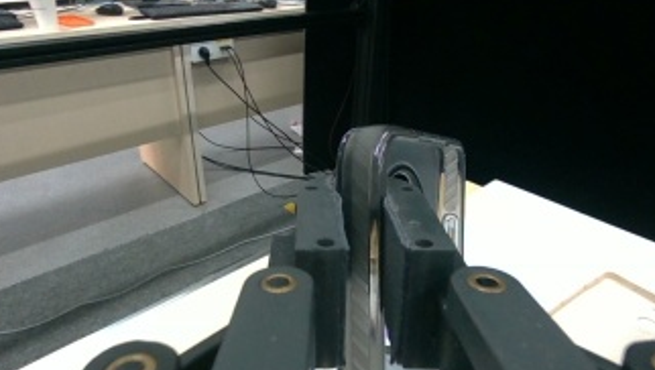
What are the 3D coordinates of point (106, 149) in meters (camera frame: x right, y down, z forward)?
(-0.764, -0.123, 1.507)

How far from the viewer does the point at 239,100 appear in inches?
68.72

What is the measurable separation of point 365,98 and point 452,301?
1.472 meters

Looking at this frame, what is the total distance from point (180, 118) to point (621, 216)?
141.5cm

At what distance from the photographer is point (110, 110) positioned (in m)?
1.459

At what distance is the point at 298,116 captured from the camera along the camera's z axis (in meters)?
2.099

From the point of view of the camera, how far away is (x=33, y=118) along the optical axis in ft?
4.339

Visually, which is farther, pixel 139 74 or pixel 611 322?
pixel 139 74

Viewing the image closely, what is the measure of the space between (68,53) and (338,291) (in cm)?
102.6

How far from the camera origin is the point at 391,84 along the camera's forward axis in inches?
58.39

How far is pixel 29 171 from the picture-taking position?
1376 mm

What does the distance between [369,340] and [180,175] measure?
185.6 cm

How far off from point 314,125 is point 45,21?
0.898m

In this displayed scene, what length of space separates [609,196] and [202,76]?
1326 mm

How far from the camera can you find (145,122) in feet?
5.106

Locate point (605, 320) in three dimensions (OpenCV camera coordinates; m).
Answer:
(0.269, 0.131, 0.430)

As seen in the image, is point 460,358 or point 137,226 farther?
point 137,226

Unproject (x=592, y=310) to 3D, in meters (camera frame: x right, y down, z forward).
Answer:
(0.265, 0.125, 0.443)

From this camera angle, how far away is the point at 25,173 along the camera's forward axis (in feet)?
4.494

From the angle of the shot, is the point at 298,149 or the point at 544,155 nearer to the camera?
the point at 544,155

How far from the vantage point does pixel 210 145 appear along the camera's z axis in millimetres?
2295

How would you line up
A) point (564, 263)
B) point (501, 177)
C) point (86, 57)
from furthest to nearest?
point (501, 177), point (86, 57), point (564, 263)

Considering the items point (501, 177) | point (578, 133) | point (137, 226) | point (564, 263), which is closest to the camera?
point (564, 263)
